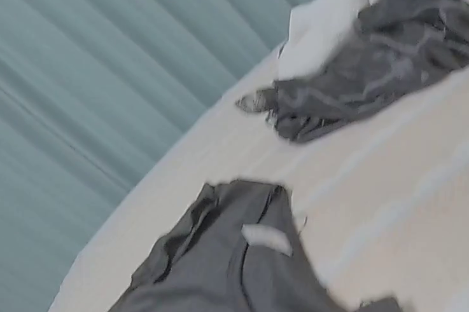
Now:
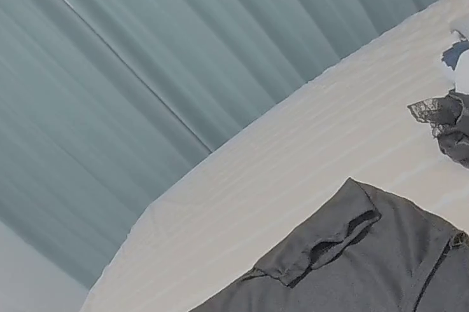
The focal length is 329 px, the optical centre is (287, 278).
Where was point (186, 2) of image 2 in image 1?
[88, 50]
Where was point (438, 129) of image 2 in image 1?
[271, 118]
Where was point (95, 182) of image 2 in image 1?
[26, 238]
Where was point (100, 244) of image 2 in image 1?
[42, 302]
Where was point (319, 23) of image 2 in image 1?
[215, 51]
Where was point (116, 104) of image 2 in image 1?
[35, 158]
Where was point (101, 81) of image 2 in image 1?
[18, 137]
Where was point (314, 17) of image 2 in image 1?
[210, 46]
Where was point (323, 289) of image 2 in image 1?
[178, 282]
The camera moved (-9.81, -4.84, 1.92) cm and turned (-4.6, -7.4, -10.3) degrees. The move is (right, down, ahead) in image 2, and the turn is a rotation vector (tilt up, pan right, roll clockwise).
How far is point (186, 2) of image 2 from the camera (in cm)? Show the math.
Match in image 1: (88, 50)
Lens distortion: too large to triangulate
Estimated depth ≈ 113.3 cm
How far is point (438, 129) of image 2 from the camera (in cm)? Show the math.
Match in image 1: (271, 118)
Lens distortion: too large to triangulate
Estimated depth ≈ 31.2 cm
